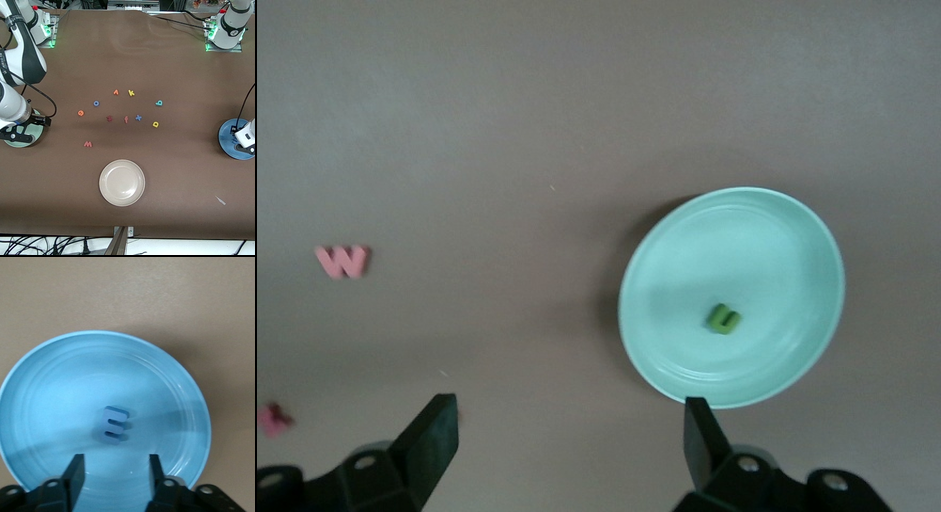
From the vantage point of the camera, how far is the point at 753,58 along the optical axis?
32.8cm

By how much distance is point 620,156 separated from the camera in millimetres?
335

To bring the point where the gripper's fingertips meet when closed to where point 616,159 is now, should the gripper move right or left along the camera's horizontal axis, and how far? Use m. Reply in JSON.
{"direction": "right", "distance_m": 0.023}

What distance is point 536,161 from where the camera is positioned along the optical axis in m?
0.33

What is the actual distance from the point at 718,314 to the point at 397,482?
306 millimetres

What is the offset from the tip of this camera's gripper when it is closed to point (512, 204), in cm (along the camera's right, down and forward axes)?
(-6.1, -10.3, 17.1)

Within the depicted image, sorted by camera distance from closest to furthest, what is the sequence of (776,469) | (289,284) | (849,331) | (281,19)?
(776,469), (281,19), (289,284), (849,331)

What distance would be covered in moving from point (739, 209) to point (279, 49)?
1.195 feet

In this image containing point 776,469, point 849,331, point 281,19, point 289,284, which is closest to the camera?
point 776,469

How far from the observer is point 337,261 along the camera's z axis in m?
0.32

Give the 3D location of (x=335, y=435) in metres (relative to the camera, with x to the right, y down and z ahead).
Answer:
(-0.238, 0.159, 0.365)

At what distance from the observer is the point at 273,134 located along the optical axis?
11.94 inches

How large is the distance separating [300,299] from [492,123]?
0.21 metres

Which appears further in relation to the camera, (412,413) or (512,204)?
(412,413)

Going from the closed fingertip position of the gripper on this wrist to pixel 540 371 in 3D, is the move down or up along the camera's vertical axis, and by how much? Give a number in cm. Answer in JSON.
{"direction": "down", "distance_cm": 4.3}

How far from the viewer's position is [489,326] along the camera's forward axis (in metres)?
0.36

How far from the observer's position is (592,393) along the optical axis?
383 millimetres

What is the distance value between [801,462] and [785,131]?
13.23 inches

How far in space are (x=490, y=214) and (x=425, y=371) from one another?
0.500 ft

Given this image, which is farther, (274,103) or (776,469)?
(274,103)

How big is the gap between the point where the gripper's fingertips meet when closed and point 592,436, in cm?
25.6

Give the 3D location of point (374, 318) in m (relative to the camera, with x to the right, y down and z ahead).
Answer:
(-0.191, 0.051, 0.344)

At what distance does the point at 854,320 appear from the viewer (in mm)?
395

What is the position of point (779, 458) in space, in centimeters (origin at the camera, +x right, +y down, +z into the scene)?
(18.5, 20.8, 42.5)

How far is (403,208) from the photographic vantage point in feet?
1.07

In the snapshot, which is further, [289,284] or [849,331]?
[849,331]

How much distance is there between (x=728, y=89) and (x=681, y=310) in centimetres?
18.8
